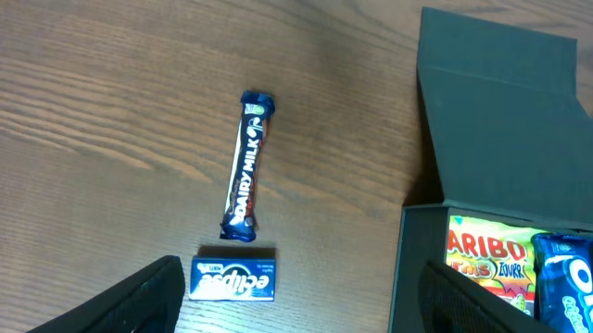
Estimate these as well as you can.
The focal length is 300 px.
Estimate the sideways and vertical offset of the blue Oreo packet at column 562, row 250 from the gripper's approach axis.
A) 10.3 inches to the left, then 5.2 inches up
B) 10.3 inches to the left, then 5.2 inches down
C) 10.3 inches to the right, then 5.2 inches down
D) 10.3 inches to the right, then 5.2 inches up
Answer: C
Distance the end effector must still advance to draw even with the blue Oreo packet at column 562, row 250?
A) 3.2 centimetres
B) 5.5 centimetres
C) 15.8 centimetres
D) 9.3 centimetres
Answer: C
